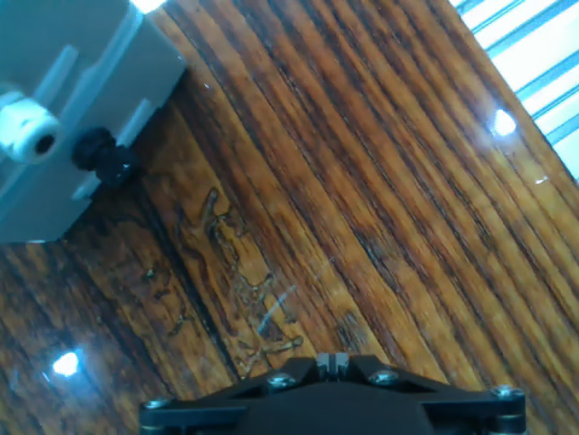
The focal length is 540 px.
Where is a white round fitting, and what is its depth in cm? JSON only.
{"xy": [18, 126], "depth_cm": 25.9}
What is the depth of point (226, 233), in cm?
41.3
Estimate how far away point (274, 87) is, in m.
0.425
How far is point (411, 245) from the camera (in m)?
0.412
